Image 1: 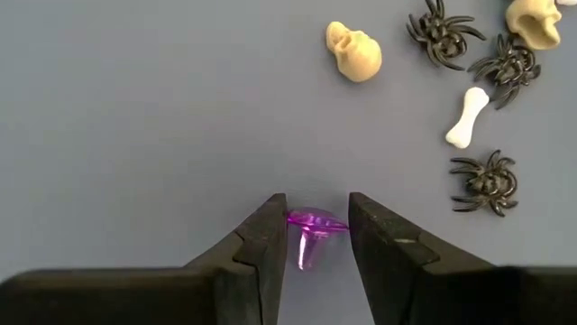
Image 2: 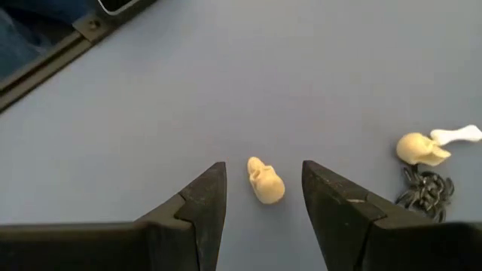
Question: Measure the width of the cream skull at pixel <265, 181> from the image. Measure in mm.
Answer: 13 millimeters

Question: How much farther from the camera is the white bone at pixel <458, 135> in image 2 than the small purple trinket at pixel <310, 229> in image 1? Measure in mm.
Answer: 28 millimeters

